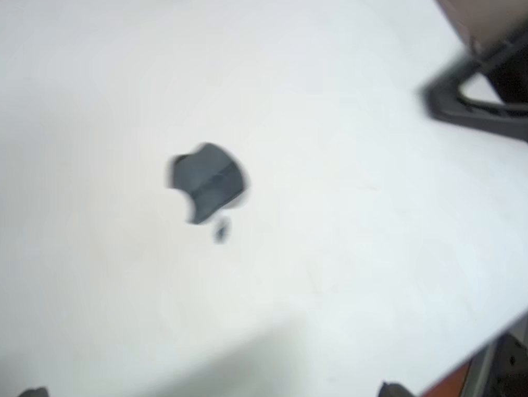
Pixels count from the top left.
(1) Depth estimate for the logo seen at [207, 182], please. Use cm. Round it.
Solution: Somewhere near 15 centimetres.
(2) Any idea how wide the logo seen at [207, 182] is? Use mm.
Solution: roughly 26 millimetres
